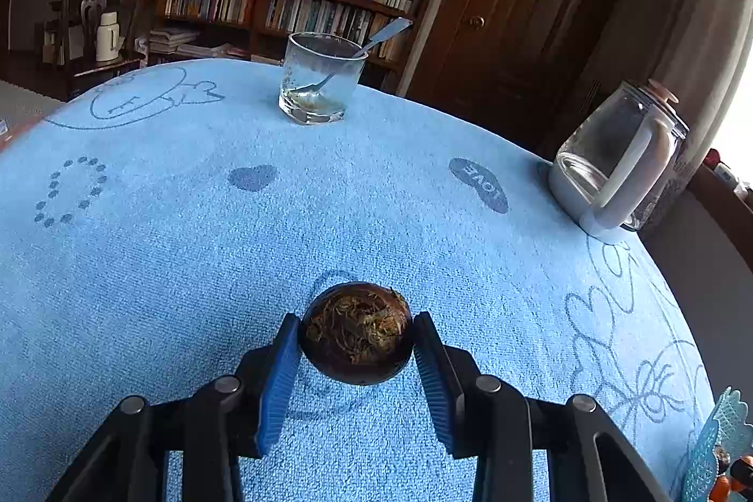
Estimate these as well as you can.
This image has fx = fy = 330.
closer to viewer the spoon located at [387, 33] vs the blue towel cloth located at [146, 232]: the blue towel cloth
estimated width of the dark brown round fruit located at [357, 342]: 3.9 cm
